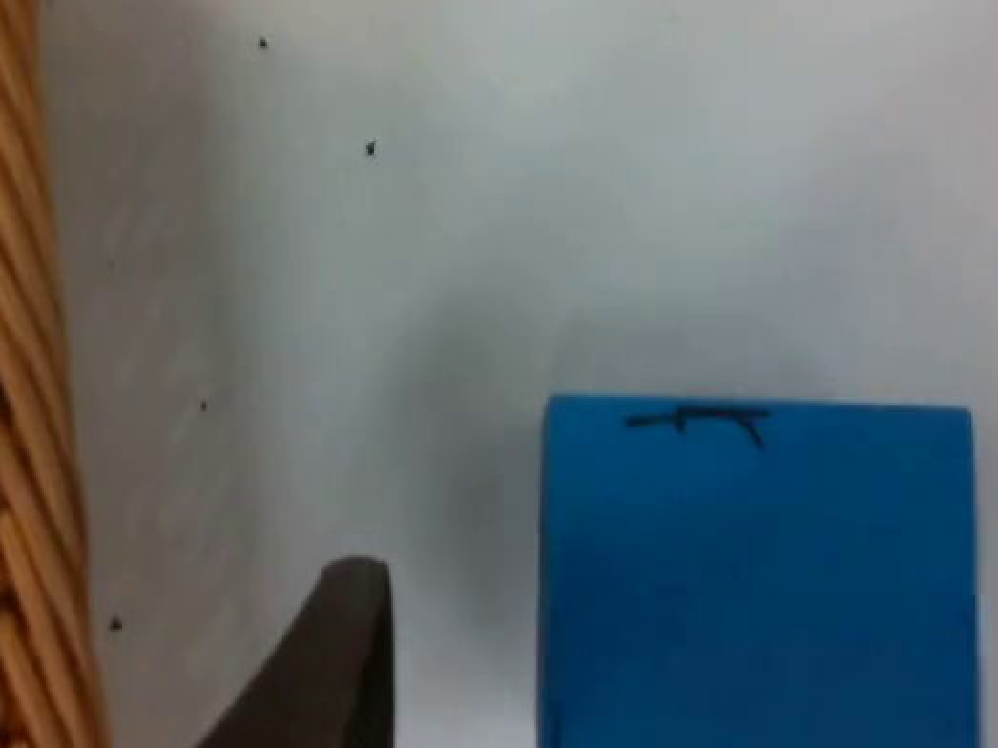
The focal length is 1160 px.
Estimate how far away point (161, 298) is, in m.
0.200
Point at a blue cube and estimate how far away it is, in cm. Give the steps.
Location: (756, 577)
Edges: (540, 571), (976, 571)
Apparent span = 976 - 540 = 436 px
Actual span ≈ 5.0 cm
Depth = focal length × actual span / apparent span = 1160 × 5.0 / 436 = 13.3 cm
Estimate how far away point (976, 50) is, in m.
0.197
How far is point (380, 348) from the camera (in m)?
0.196
